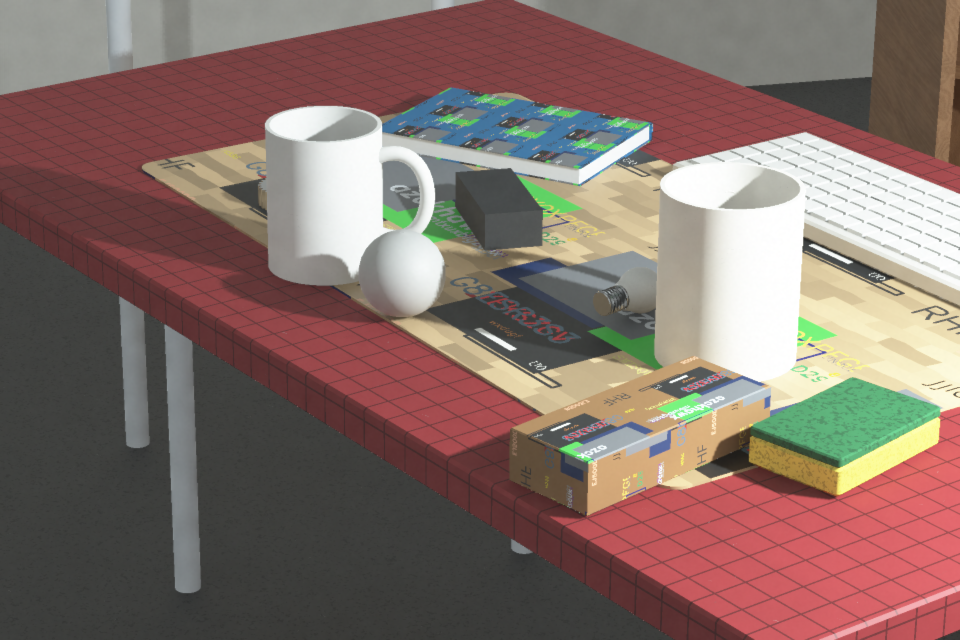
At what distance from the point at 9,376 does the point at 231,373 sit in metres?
0.283

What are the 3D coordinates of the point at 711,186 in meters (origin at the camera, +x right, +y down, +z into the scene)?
(0.146, -0.084, 1.714)

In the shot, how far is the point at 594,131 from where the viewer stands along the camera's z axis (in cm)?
207.6

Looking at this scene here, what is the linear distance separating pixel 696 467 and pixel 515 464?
107 mm

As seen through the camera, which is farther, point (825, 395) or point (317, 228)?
point (317, 228)

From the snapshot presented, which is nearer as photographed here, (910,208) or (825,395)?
(825,395)

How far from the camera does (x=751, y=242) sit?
163.9 cm

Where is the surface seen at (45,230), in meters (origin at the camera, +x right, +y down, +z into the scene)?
(-0.311, -0.064, 1.946)

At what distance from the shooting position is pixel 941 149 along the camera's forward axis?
267.4 centimetres

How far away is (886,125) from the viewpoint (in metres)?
2.873

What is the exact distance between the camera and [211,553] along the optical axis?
3.034 m

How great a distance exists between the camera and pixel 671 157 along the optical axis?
2.071m

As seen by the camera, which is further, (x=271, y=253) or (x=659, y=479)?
(x=271, y=253)

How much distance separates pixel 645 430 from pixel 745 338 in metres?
0.158

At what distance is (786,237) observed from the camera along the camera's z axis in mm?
1650

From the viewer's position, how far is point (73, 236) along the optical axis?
6.270ft

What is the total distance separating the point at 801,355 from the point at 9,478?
1.681 meters
